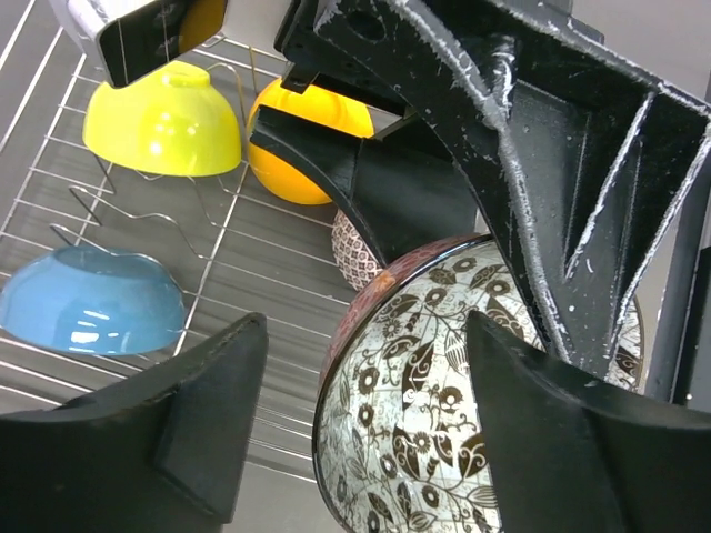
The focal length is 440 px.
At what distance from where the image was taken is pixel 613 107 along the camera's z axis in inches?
4.26

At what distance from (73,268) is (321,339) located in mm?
193

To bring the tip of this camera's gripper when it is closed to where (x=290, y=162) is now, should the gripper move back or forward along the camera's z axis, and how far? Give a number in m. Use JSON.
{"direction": "forward", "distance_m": 0.025}

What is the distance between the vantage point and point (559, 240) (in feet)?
0.353

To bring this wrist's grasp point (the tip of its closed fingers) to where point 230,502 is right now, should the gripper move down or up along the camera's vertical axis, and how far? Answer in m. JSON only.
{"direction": "down", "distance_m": 0.042}

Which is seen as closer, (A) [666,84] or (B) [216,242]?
(A) [666,84]

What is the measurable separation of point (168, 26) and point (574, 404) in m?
0.141

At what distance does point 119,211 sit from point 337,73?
31.3cm

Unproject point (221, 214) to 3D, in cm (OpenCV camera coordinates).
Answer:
(-12.5, -4.7, 38.8)

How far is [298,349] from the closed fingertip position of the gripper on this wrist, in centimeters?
24.0

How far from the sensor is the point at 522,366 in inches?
3.76

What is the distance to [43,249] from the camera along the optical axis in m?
0.367

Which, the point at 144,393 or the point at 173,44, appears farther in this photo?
the point at 173,44

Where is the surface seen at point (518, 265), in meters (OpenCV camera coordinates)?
(0.040, 0.000, 0.110)

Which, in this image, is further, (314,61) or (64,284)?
(64,284)

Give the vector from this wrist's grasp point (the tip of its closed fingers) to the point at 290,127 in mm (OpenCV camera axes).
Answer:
(-28, -72, 15)

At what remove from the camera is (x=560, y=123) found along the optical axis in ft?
0.351

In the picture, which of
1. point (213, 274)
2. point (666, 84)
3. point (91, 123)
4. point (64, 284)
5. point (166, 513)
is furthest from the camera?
point (213, 274)

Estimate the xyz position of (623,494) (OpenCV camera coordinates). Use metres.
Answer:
(0.037, 0.032, 0.060)

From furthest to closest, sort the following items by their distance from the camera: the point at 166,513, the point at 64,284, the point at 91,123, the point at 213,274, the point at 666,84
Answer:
the point at 213,274 > the point at 91,123 > the point at 64,284 > the point at 666,84 > the point at 166,513

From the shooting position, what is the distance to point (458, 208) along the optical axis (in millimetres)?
189

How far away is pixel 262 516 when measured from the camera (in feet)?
1.164

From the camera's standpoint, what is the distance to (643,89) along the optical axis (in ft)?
0.331

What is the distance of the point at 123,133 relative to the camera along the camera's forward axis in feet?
0.938

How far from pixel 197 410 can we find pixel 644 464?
0.079 m

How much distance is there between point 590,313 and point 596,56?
63 millimetres

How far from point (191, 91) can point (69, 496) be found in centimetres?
29.6
